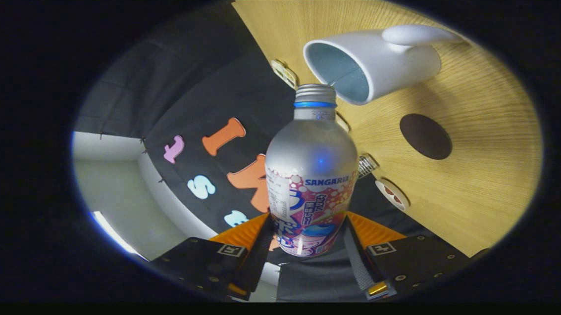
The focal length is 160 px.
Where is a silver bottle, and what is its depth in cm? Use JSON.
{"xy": [311, 171], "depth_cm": 8.8}
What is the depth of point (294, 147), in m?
0.091
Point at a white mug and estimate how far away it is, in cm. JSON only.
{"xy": [378, 62], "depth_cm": 6.7}
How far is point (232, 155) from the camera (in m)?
0.893
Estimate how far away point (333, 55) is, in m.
0.103
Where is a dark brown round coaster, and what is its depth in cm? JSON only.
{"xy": [425, 137], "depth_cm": 18.6}
